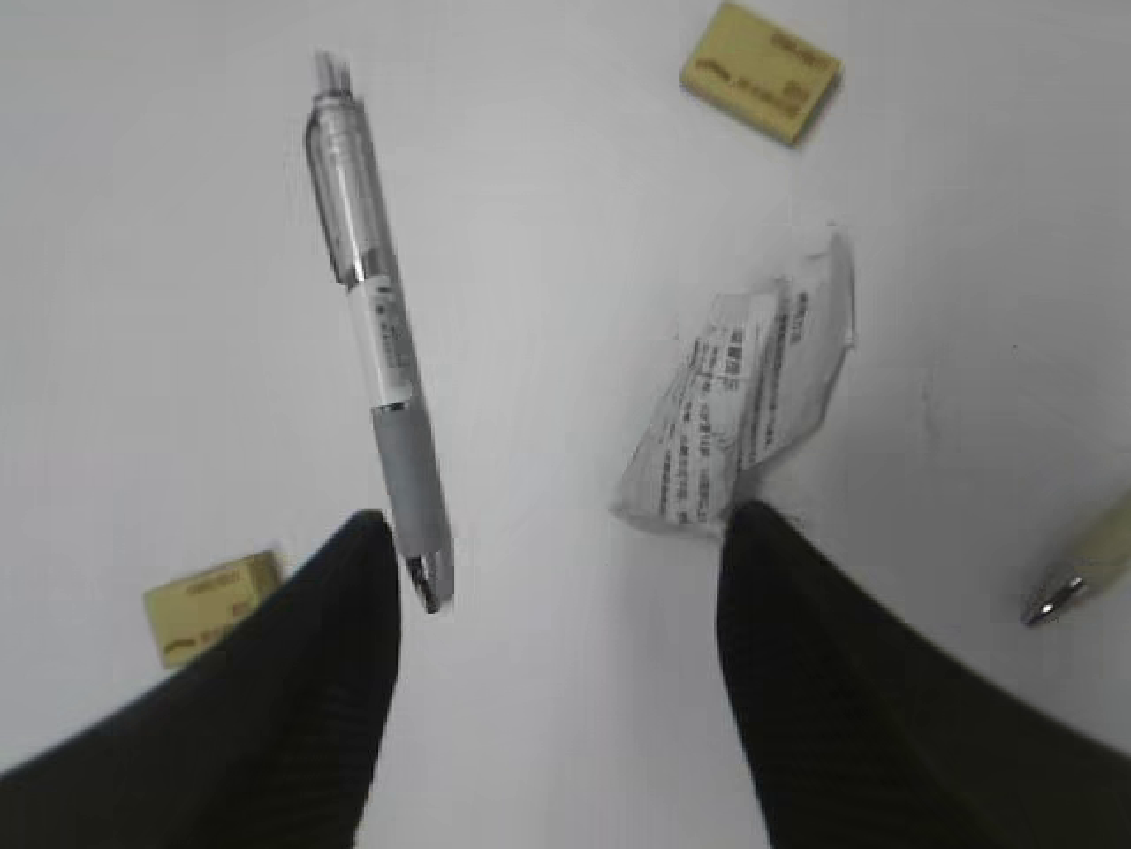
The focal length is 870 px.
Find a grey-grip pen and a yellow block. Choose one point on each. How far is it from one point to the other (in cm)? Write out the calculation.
Grey-grip pen: at (373, 356), depth ≈ 22.3 cm
Yellow block: at (760, 69), depth ≈ 20.6 cm
Offset across the image ≈ 11.7 cm
Depth offset = 22.3 - 20.6 = 1.7 cm
Straight-line distance = √(offset across the image² + depth offset²) = √(11.7² + 1.7²) = 11.8 cm
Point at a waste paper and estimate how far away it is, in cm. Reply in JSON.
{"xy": [743, 405], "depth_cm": 17.9}
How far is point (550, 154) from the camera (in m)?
0.22
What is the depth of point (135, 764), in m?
0.07
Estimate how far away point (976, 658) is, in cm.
21.3
